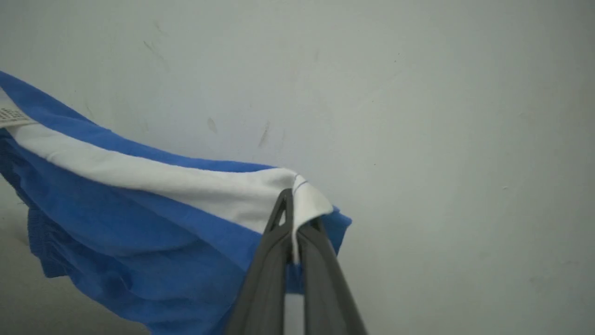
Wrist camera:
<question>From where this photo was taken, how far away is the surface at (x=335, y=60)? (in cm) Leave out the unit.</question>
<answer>18.9</answer>
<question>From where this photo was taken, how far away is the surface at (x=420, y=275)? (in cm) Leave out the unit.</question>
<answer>23.0</answer>
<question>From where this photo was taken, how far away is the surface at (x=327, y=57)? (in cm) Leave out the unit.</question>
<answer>19.0</answer>
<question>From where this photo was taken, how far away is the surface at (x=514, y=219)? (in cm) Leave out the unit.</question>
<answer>18.8</answer>
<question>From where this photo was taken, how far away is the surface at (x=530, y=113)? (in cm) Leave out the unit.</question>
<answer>16.3</answer>
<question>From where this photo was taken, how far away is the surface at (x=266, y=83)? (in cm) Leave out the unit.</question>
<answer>21.1</answer>
